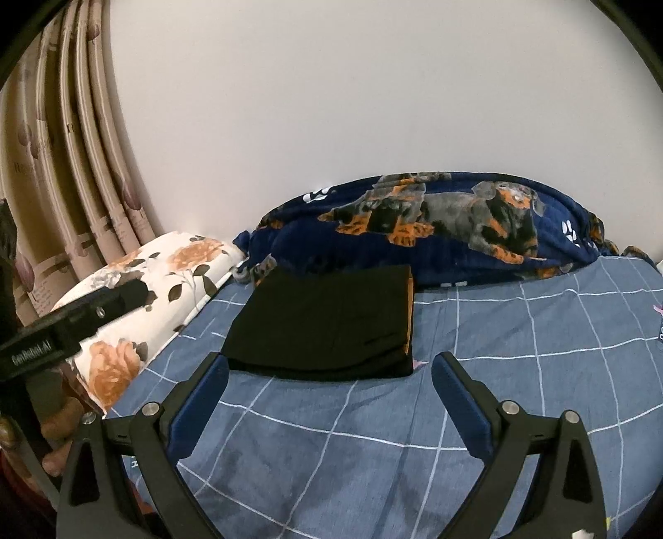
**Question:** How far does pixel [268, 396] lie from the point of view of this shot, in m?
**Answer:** 0.325 m

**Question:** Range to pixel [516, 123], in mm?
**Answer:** 364 mm

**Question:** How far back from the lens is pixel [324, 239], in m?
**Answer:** 0.489 m

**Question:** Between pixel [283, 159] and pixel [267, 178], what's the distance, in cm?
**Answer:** 7.7 cm

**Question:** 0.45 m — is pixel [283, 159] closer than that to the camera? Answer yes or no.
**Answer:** no

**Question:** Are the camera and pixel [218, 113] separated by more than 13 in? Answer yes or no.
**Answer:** yes

